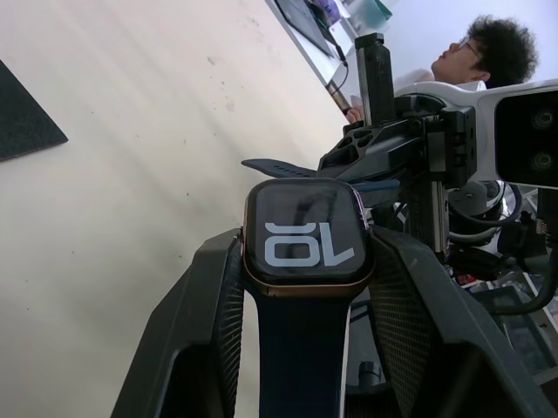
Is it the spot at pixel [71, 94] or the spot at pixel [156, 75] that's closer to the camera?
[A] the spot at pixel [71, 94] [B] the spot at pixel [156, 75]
A
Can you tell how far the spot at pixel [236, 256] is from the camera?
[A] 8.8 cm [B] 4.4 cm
A
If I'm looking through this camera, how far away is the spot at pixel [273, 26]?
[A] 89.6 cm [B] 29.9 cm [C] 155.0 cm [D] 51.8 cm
D
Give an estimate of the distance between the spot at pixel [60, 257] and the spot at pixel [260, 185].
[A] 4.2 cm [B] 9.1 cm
B
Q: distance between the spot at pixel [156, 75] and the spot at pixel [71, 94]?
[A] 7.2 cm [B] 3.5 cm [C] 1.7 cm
A
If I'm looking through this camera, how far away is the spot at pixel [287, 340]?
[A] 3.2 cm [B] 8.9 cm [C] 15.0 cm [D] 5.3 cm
B
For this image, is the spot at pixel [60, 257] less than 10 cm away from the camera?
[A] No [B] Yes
A
